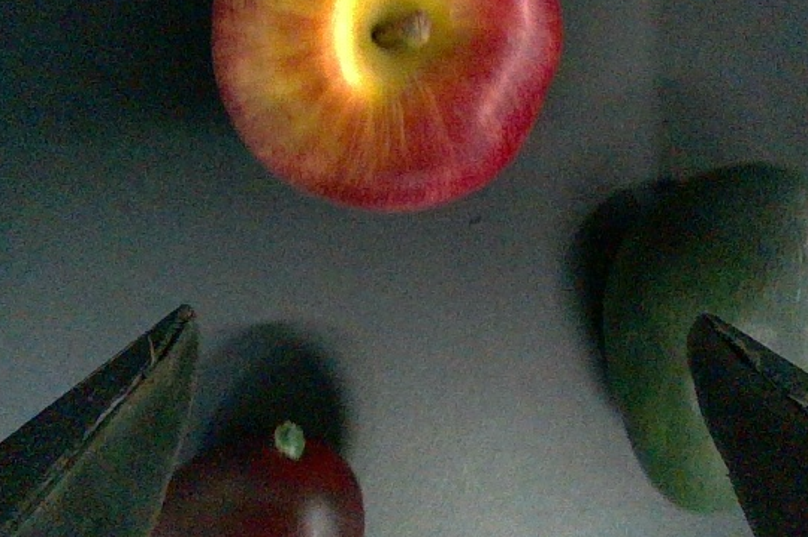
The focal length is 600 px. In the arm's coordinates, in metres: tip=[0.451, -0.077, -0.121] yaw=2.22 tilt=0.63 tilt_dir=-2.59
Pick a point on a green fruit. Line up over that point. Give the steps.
Green fruit: pixel (728, 257)
Going straight down, the gripper lands at: (398, 297)
Error right in the image ≈ 0.078 m
Error up in the image ≈ 0.014 m
Image right, in the arm's axes = (cos(yaw), sin(yaw)) = (cos(2.22), sin(2.22)) = (-0.605, 0.797)
Image up, in the arm's axes = (-sin(yaw), cos(yaw)) = (-0.797, -0.605)
Move = error right × image right + error up × image up = 0.078 × (-0.605, 0.797) + 0.014 × (-0.797, -0.605) = (-0.058, 0.054) m
New position = tip + move = (0.451, -0.077) + (-0.058, 0.054) = (0.393, -0.023) m
Length of the move = √((-0.058)² + 0.054²) = 0.079 m
Lined up before the move (within 0.02 m)? 0.079 ≥ 0.02, so no
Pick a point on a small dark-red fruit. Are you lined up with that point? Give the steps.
Small dark-red fruit: pixel (262, 497)
Going straight down, the gripper lands at: (398, 297)
Error right in the image ≈ -0.036 m
Error up in the image ≈ -0.049 m
Image right, in the arm's axes = (cos(yaw), sin(yaw)) = (cos(2.22), sin(2.22)) = (-0.605, 0.797)
Image up, in the arm's axes = (-sin(yaw), cos(yaw)) = (-0.797, -0.605)
Move = error right × image right + error up × image up = -0.036 × (-0.605, 0.797) + (-0.049) × (-0.797, -0.605) = (0.061, 0.001) m
New position = tip + move = (0.451, -0.077) + (0.061, 0.001) = (0.512, -0.076) m
Length of the move = √(0.061² + 0.001²) = 0.061 m
Lined up (within 0.02 m)? 0.061 ≥ 0.02, so no
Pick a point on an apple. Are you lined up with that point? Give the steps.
Apple: pixel (387, 24)
Going straight down, the gripper lands at: (398, 297)
Error right in the image ≈ -0.009 m
Error up in the image ≈ 0.057 m
Image right, in the arm's axes = (cos(yaw), sin(yaw)) = (cos(2.22), sin(2.22)) = (-0.605, 0.797)
Image up, in the arm's axes = (-sin(yaw), cos(yaw)) = (-0.797, -0.605)
Move = error right × image right + error up × image up = -0.009 × (-0.605, 0.797) + 0.057 × (-0.797, -0.605) = (-0.040, -0.042) m
New position = tip + move = (0.451, -0.077) + (-0.040, -0.042) = (0.411, -0.119) m
Length of the move = √((-0.040)² + (-0.042)²) = 0.058 m
Lined up (within 0.02 m)? 0.058 ≥ 0.02, so no
